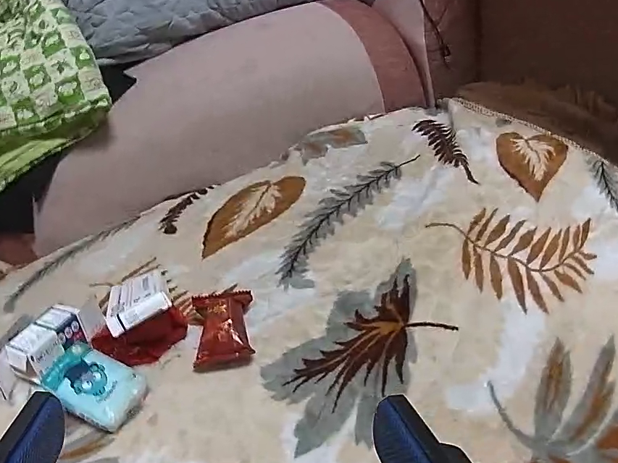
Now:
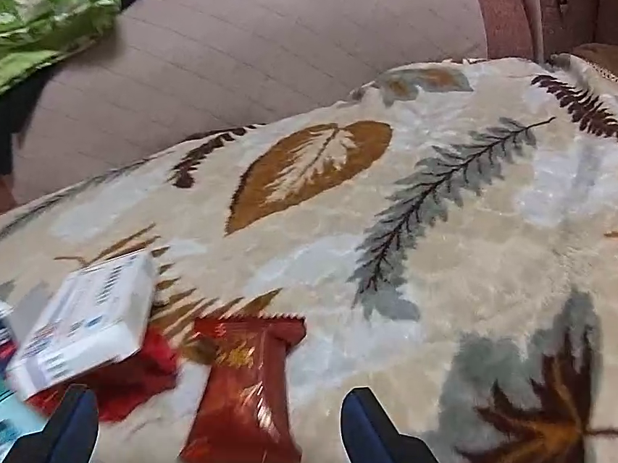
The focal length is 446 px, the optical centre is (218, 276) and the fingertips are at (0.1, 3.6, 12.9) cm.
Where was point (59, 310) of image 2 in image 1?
[119, 298]
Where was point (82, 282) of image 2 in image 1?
[125, 286]
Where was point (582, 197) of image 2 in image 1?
[418, 207]
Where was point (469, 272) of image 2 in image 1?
[344, 260]
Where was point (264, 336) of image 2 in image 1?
[230, 300]
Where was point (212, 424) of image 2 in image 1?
[208, 345]
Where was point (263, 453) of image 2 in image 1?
[236, 353]
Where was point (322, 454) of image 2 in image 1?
[266, 353]
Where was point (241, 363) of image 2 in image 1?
[220, 311]
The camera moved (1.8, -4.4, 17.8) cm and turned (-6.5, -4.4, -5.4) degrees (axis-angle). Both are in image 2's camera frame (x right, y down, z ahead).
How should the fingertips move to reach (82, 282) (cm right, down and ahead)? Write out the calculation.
Same point in image 1: (125, 286)
Lens distortion: small
Without the rotation = (125, 286) rotated by (6.5, 4.4, 5.4) degrees = (162, 228)
Disparity in x = 162 - 82 = 80 px
Pixels from centre = 162 - 218 = -56 px
Depth = (focal length * move right - pixels from centre * move ahead) / disparity = (446 * 1.8 - (-56) * 17.8) / 80 = (802.8 - (-996.8)) / 80 = 1799.6 / 80 = 22.5 cm
Right of the camera ≈ -7.1 cm
Down from the camera ≈ 0.3 cm
Offset = (right, down, depth) - fingertips = (-7.1, 0.3, 22.5) - (0.1, 3.6, 12.9) = (-7.2, -3.3, 9.6) cm
Between the fingers? no
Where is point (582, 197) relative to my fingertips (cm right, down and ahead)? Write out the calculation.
Same point in image 1: (418, 207)
Lens distortion: too large to triangulate
Depth ≈ 20.2 cm
Right of the camera ≈ 22.4 cm
Down from the camera ≈ -4.9 cm
Offset = (right, down, depth) - fingertips = (22.4, -4.9, 20.2) - (0.1, 3.6, 12.9) = (22.3, -8.5, 7.3) cm
Between the fingers? no
